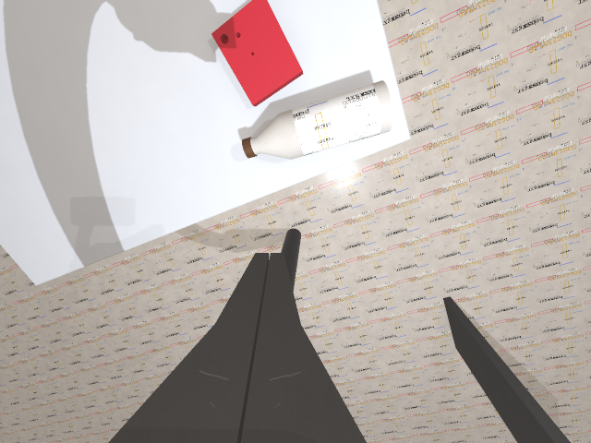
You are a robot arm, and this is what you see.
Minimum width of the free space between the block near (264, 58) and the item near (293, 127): 3 centimeters
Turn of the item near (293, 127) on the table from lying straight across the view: 16 degrees
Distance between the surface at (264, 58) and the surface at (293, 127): 12 centimeters
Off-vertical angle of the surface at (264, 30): 90 degrees
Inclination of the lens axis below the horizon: 69 degrees
